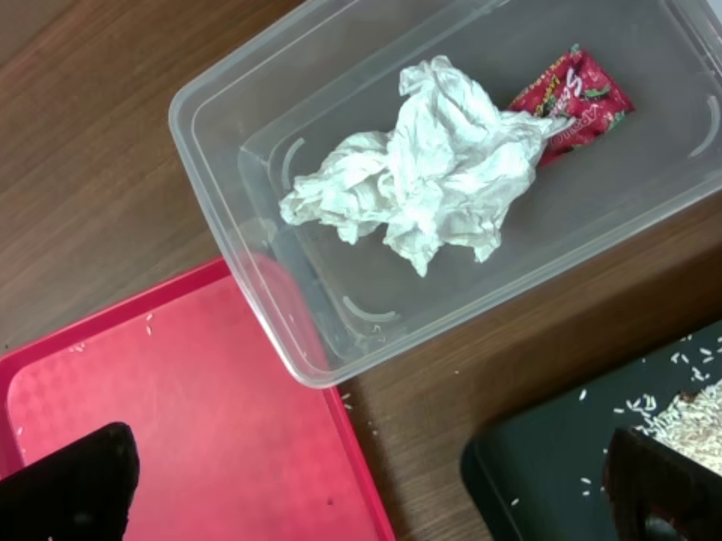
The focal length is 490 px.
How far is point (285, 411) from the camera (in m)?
0.360
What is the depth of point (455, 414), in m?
0.338
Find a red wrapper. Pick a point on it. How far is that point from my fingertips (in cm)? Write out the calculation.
Where the fingertips would meet: pixel (369, 448), depth ≈ 9.5 cm
Red wrapper: pixel (573, 92), depth ≈ 30.7 cm
Ahead = object depth - fingertip depth = 30.7 - 9.5 = 21.2 cm
Right of the fingertips ≈ 12.9 cm
Down from the fingertips ≈ -14.7 cm
Distance = √(ahead² + right² + down²) = √(21.2² + 12.9² + (-14.7)²) = 28.8 cm
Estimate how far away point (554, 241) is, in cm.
32.6
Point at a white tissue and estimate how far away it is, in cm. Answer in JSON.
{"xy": [429, 178], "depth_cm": 30.4}
